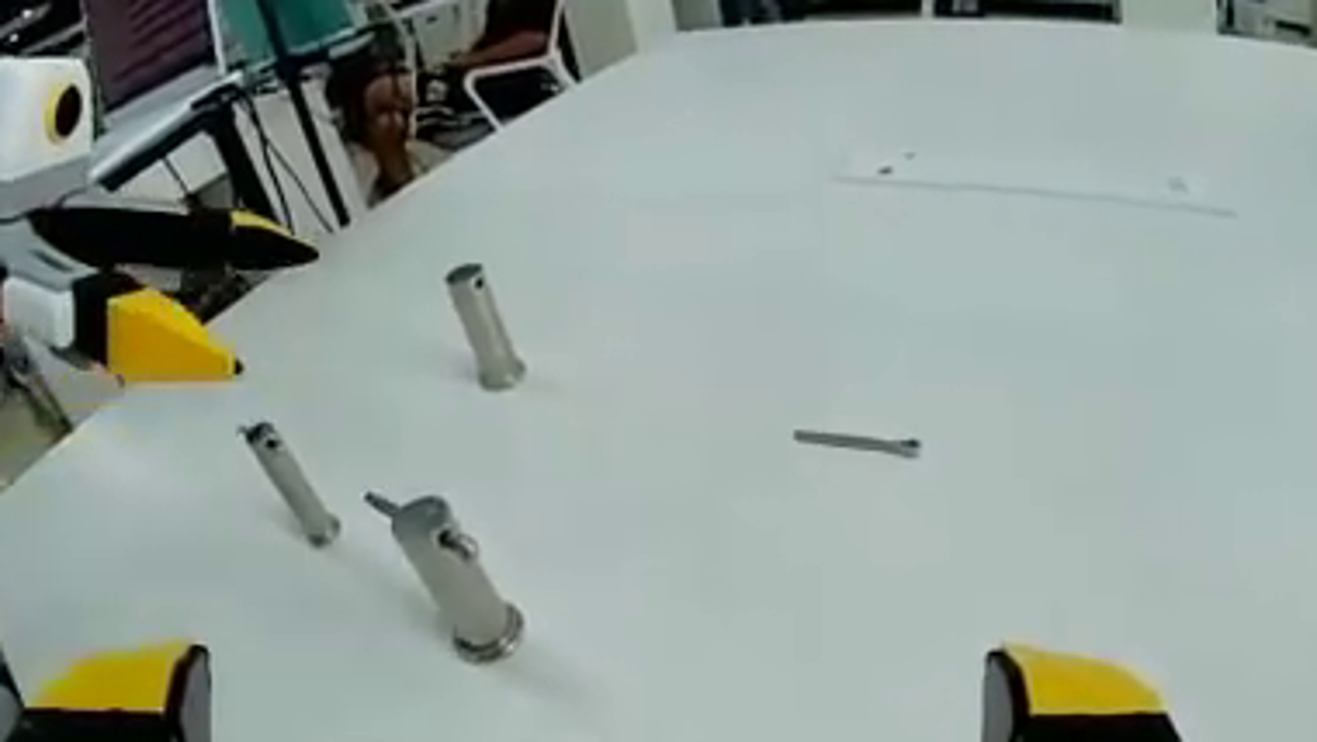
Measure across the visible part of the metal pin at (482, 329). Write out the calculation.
Actual span ≈ 6.8 cm
Opposite edges: (456, 267), (507, 385)
Span in the image = √((507 − 456)² + (385 − 267)²) = 129 px
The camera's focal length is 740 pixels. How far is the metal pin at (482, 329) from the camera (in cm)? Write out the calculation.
Depth = focal length × actual span ÷ span in the image = 740 × 6.8 ÷ 129 = 39.0 cm
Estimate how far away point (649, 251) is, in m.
0.472
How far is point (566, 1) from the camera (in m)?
3.268
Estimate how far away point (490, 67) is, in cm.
213.0
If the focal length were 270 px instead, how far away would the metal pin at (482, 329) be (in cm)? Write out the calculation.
Depth = focal length × actual span ÷ span in the image = 270 × 6.8 ÷ 129 = 14.2 cm
